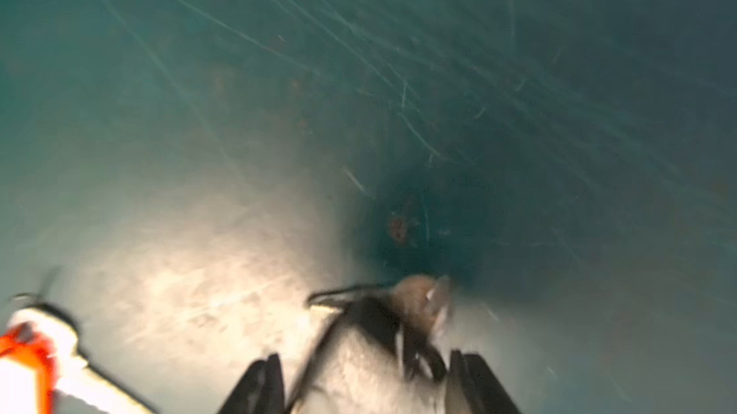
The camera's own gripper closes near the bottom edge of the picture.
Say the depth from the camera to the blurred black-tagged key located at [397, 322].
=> 0.126m.
